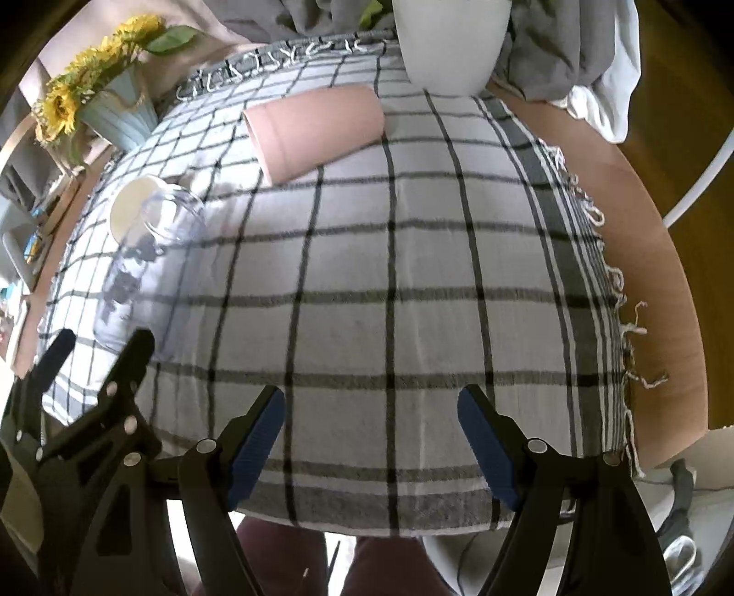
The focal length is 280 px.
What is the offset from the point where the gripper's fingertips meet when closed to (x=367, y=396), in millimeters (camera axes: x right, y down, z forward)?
(-3, 10, 25)

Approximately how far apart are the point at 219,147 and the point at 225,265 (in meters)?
0.185

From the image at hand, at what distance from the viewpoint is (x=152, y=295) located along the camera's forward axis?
0.632 feet

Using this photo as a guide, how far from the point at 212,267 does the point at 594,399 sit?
0.962 ft

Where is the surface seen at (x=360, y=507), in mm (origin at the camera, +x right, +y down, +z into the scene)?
(-6, 108, 133)

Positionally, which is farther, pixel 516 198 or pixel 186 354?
pixel 516 198

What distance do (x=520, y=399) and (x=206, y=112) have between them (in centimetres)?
53.6

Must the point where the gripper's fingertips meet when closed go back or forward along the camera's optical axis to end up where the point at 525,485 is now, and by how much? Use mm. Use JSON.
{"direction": "back", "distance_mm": 71}

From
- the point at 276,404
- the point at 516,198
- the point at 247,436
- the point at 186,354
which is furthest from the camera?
the point at 516,198

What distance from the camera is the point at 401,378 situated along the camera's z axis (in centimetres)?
15.6

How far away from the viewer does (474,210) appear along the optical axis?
19.3cm

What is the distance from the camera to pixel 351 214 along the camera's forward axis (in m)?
0.199

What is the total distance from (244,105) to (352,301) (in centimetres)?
35.8

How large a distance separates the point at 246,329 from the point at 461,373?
138mm

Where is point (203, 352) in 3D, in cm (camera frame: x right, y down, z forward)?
(-11.6, 2.6, 17.1)

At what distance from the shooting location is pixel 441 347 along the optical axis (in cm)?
16.1

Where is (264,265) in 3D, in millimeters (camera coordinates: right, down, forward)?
(-76, -35, 190)

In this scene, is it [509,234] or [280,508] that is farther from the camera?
[509,234]

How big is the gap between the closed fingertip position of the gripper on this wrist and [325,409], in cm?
4.1

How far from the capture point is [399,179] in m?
0.208

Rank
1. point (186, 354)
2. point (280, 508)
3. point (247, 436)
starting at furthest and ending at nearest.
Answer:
point (186, 354)
point (280, 508)
point (247, 436)

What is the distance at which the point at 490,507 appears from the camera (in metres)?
0.125

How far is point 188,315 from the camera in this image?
18.2 centimetres

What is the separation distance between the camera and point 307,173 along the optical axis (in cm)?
22.0

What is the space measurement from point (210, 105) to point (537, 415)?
57.7cm

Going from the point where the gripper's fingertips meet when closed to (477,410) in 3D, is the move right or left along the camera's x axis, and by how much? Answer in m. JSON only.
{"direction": "right", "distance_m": 0.037}
